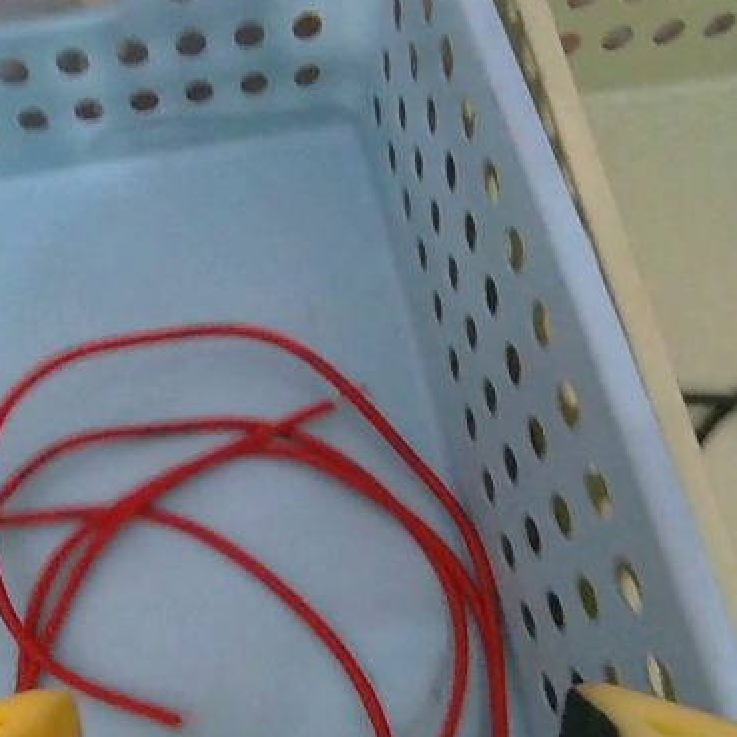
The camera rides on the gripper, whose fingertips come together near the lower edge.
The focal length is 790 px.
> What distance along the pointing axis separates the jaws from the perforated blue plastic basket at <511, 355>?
7.4 cm.
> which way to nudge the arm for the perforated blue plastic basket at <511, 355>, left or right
Right.
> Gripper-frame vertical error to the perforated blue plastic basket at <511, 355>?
Up: 2.0 cm.
